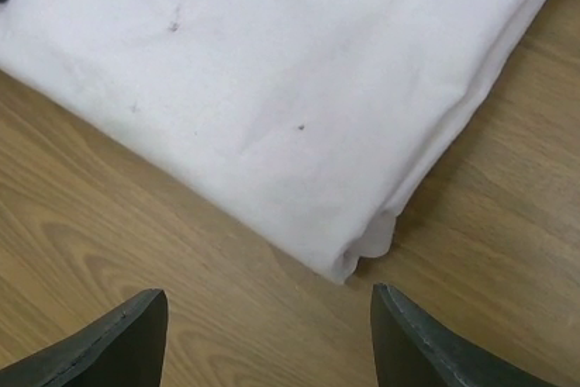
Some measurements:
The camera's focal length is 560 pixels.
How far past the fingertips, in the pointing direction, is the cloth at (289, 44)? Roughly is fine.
About 0.12 m.
